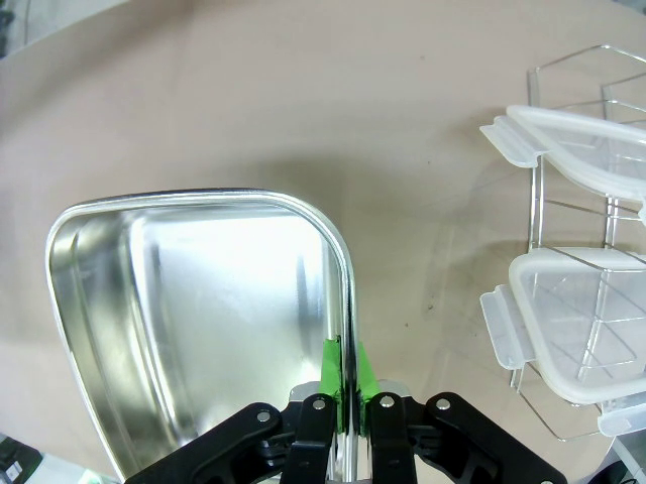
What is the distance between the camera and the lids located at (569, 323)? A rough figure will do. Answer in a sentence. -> It's about 296 mm away.
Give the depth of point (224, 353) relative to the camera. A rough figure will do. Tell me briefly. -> Maybe 303 mm.
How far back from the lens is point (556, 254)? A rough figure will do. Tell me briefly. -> Depth: 250 mm.
